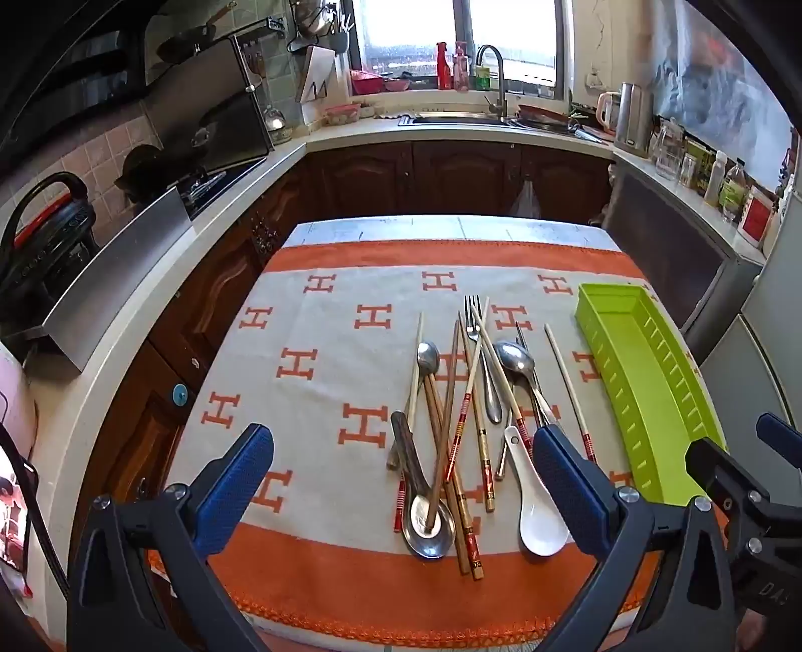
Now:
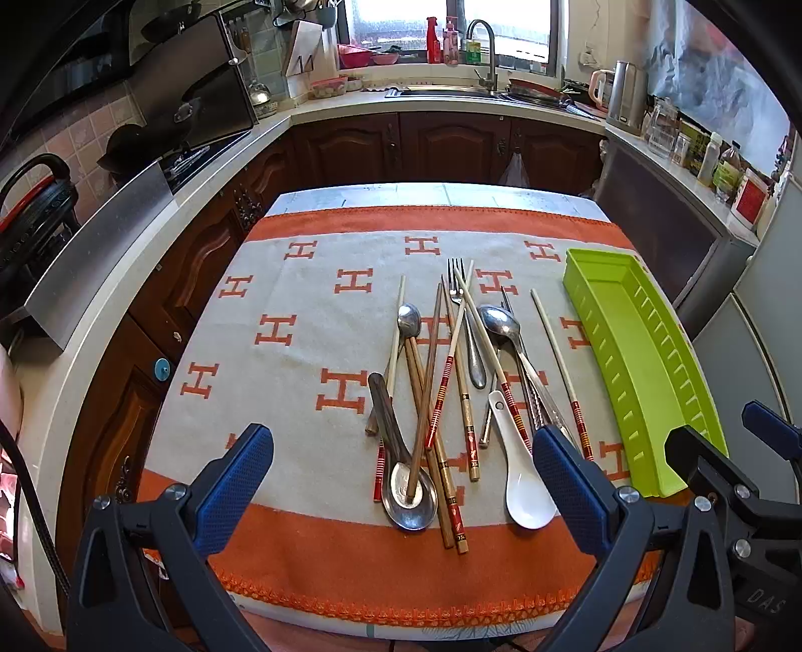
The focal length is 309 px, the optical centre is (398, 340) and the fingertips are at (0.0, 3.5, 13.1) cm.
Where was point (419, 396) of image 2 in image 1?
[438, 431]
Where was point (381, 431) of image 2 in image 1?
[402, 465]
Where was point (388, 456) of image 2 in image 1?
[408, 489]
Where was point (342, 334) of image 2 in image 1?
[362, 369]
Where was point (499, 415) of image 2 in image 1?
[515, 449]
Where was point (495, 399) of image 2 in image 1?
[510, 434]
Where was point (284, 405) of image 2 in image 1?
[306, 439]
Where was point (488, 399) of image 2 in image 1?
[504, 434]
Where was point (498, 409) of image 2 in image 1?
[514, 443]
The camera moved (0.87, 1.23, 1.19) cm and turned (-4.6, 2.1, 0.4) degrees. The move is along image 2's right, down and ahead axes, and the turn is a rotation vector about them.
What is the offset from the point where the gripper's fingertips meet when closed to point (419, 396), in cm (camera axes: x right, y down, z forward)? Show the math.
Same point in image 1: (438, 431)
Lens distortion: small
Without the rotation = (438, 431) rotated by (4.6, -2.1, -0.4) degrees = (426, 404)
Shift in y = 404 - 396 = 8 px, too small to triangulate
Depth by eye ≈ 27.1 cm
Right of the camera = (x - centre x) * depth / focal length = (419 - 398) * 27.1 / 309 = 1.8 cm
Down from the camera = (y - centre y) * depth / focal length = (396 - 340) * 27.1 / 309 = 4.9 cm
Offset = (right, down, depth) - fingertips = (1.8, 4.9, 27.1) - (0.0, 3.5, 13.1) = (1.8, 1.4, 14.0) cm
Between the fingers? no
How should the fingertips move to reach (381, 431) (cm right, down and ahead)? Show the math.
Same point in image 1: (402, 465)
Lens distortion: too large to triangulate
Depth by eye ≈ 23.9 cm
Right of the camera ≈ -1.4 cm
Down from the camera ≈ 7.3 cm
Offset = (right, down, depth) - fingertips = (-1.4, 7.3, 23.9) - (0.0, 3.5, 13.1) = (-1.4, 3.8, 10.8) cm
Between the fingers? no
